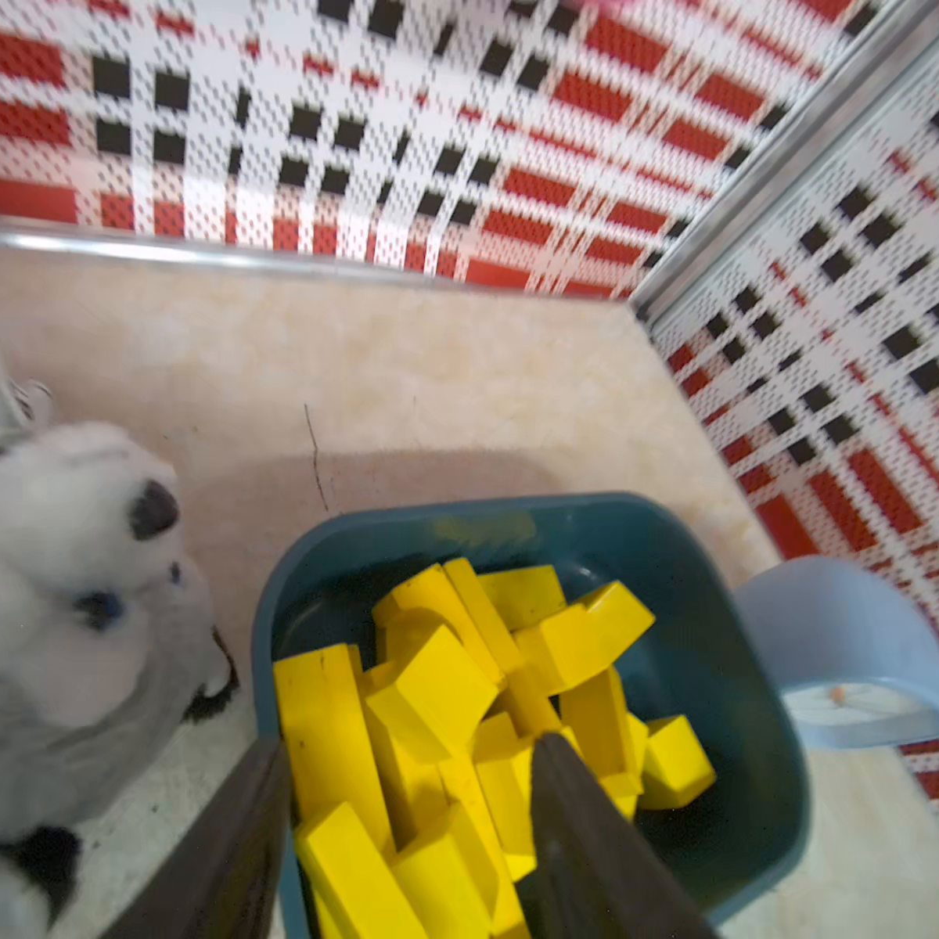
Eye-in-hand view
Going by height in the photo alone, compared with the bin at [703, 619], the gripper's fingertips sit lower.
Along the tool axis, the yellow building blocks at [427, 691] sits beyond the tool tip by 66mm.
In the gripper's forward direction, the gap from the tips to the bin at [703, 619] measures 155mm.
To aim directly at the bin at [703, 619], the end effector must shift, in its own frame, down.
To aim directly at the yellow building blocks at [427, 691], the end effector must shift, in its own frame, down.
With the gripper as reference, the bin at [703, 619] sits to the right.
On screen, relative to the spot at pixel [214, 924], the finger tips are higher.
